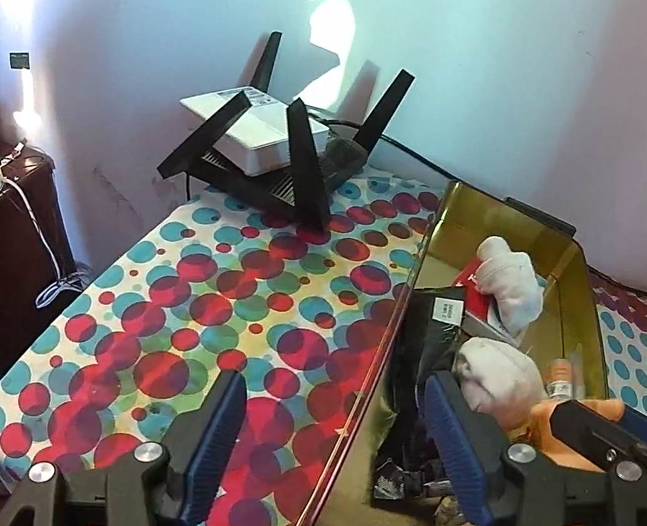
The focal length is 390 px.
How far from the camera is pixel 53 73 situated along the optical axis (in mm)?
537

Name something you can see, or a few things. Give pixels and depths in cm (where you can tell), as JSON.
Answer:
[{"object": "black packet", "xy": [428, 336], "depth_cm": 22.6}, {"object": "gold tin tray", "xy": [583, 292], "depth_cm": 27.7}, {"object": "dotted tablecloth", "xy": [190, 317], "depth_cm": 24.0}, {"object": "black router", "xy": [306, 172], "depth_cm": 26.8}, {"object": "small bottle", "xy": [560, 380], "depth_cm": 22.1}, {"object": "toy", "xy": [545, 414]}]

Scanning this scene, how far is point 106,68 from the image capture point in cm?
49.6

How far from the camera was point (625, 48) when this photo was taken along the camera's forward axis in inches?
10.24

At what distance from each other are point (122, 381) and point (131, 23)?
516 mm

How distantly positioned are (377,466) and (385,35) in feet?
1.305

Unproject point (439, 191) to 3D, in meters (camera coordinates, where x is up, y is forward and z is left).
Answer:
(0.084, 0.427, -0.134)

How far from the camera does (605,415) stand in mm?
156

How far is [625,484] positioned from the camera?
0.052m

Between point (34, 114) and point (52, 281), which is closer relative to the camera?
point (34, 114)

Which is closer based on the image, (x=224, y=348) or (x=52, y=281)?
(x=224, y=348)

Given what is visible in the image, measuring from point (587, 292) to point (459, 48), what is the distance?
272mm

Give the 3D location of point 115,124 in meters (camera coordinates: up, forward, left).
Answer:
(0.237, 0.558, 0.354)

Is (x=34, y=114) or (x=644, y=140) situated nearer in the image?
(x=644, y=140)

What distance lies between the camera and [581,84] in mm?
308

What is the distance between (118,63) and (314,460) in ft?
1.987

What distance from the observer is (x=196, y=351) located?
223 mm

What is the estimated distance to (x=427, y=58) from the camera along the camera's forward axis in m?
0.361
